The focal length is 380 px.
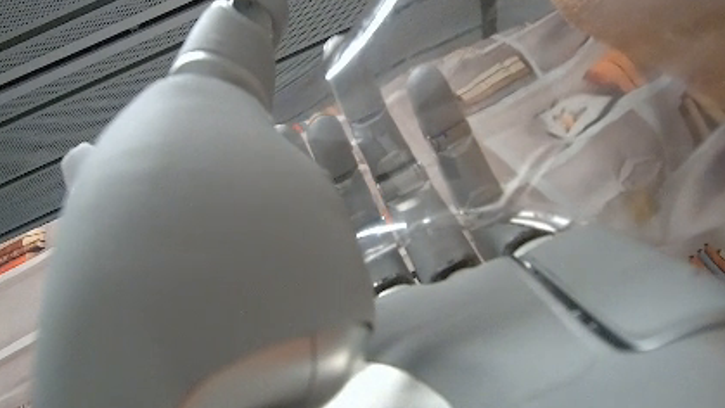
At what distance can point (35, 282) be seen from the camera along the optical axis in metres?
0.633

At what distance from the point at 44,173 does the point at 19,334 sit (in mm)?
1064

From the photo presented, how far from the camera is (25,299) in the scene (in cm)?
61.6

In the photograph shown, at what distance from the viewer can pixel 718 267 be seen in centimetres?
50.5

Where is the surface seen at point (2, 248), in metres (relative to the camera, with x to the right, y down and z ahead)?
(-0.687, 0.077, 0.690)

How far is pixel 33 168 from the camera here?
1.345 metres

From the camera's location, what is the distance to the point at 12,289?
63.3cm

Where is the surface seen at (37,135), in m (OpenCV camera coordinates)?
(-1.147, -0.221, 1.270)

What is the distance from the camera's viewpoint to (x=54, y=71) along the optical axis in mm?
1167

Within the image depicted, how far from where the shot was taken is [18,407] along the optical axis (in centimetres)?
51.9

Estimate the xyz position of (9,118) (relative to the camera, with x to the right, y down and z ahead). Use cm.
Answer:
(-118.9, -26.5, 120.4)

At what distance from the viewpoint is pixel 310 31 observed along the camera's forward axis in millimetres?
1393

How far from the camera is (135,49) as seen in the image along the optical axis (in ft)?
3.982
